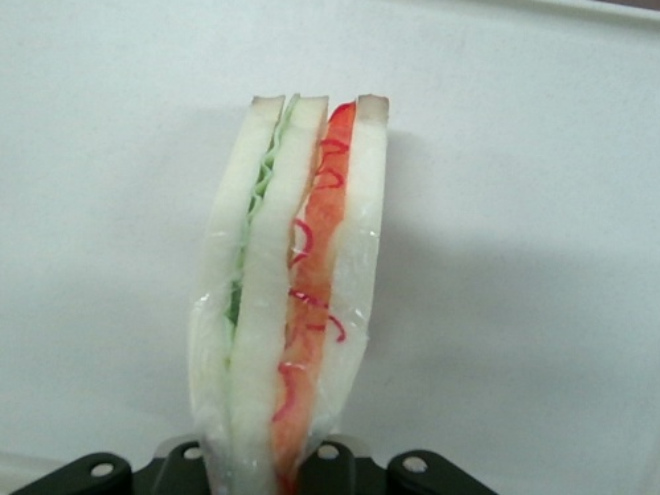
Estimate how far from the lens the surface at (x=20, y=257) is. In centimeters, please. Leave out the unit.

23.5

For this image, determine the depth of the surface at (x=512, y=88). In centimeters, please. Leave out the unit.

21.7

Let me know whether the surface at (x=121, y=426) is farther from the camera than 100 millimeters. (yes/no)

Yes

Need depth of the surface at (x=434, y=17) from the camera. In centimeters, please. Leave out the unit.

21.2

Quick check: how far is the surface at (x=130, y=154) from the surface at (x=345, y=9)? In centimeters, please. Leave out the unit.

11.2

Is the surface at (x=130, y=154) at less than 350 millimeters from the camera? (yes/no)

Yes

